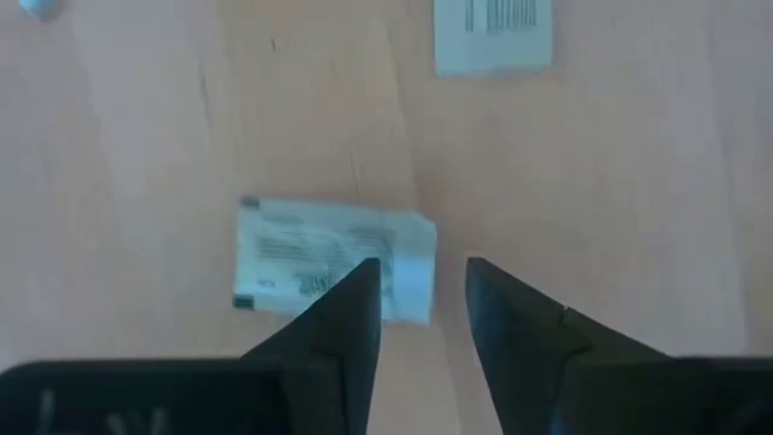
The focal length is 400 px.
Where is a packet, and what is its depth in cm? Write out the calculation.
Location: (320, 256)
Edges: (236, 253), (434, 268)
Size in the image = √((434 − 236)² + (268 − 253)²) = 199 px
Actual size ≈ 6.1 cm
Depth = focal length × actual size / size in the image = 400 × 6.1 / 199 = 12.3 cm
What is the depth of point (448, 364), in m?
0.124
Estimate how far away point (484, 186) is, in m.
0.119
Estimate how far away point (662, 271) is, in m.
0.120
